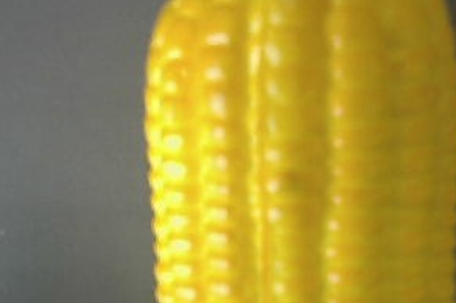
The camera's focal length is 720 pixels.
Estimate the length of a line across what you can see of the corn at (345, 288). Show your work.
Real span ~ 4.7 cm
Endpoints: (156, 288), (455, 288)
Span in the image = 455 - 156 = 299 px
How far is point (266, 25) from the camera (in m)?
0.10
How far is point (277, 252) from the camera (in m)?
0.10
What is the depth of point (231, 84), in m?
0.10
